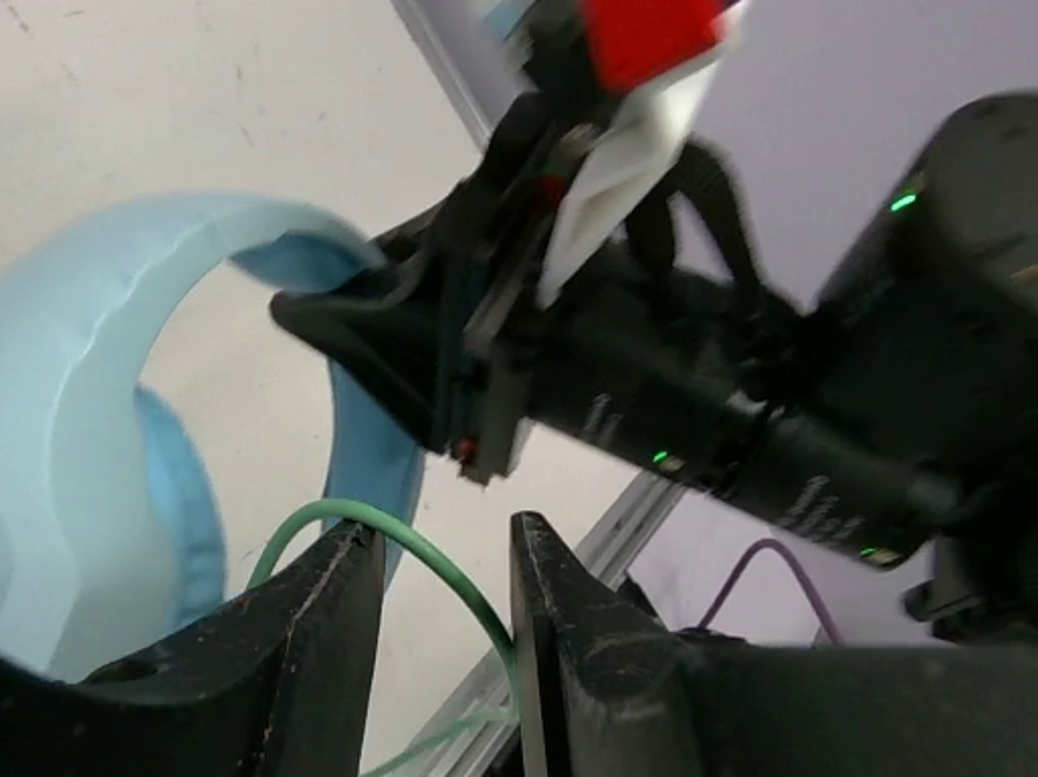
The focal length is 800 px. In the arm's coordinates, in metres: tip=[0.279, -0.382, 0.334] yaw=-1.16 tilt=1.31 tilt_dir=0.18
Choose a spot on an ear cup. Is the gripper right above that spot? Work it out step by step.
Ear cup: at (180, 491)
Where the gripper would land: (46, 636)
Offset right in the image ≈ -0.036 m (measured in the arm's xy plane; from this camera angle, the point appears right of the landing spot)
Offset up in the image ≈ 0.009 m
Image right, in the arm's axes = (cos(yaw), sin(yaw)) = (cos(-1.16), sin(-1.16)) = (0.399, -0.917)
Image up, in the arm's axes = (-sin(yaw), cos(yaw)) = (0.917, 0.399)
Move = offset right * image right + offset up * image up = -0.036 * (0.399, -0.917) + 0.009 * (0.917, 0.399) = (-0.006, 0.037) m
Target = tip + move = (0.279, -0.382) + (-0.006, 0.037) = (0.273, -0.345) m
Length of the move = sqrt((-0.006)^2 + 0.037^2) = 0.037 m
Lined up (within 0.02 m)? 0.037 >= 0.02, so no
